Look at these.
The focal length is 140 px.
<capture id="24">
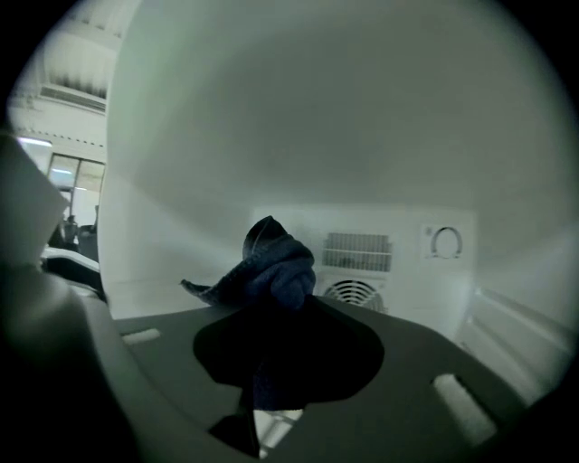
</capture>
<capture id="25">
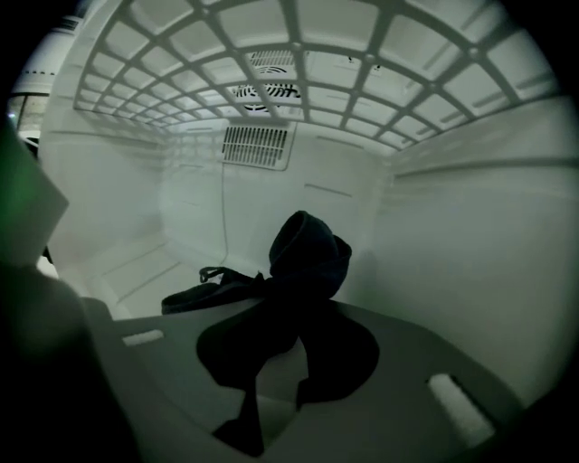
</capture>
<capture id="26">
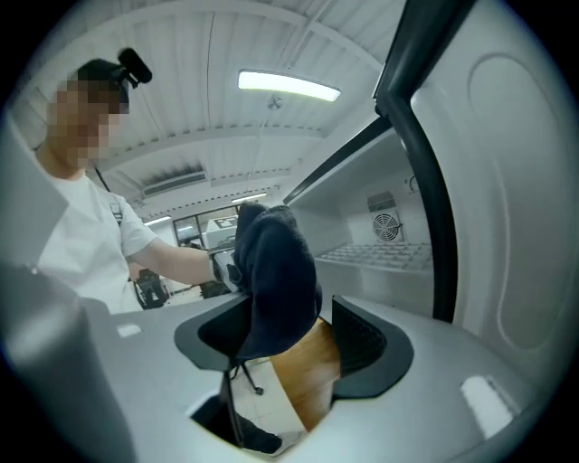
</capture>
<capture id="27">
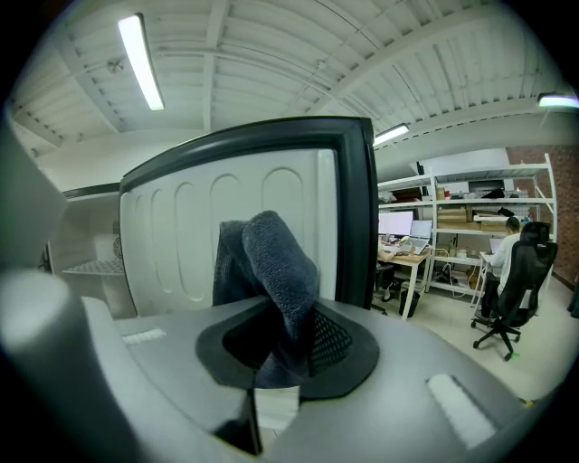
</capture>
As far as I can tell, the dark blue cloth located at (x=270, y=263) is 85 mm from the camera.
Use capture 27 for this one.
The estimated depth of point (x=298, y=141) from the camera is 111 mm.
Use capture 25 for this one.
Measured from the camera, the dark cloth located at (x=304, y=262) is 94 mm away.
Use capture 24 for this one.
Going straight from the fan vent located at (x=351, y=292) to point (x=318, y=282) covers 48 mm.
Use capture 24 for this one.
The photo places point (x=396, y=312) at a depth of 135 mm.
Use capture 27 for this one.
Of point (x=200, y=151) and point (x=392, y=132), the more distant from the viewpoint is point (x=392, y=132).
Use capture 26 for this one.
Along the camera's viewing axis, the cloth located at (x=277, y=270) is 92 mm out.
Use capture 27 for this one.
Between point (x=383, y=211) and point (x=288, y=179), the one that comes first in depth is point (x=288, y=179).
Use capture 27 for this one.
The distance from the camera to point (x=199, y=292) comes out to 143 mm.
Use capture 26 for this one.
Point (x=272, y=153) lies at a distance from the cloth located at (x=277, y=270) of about 3414 mm.
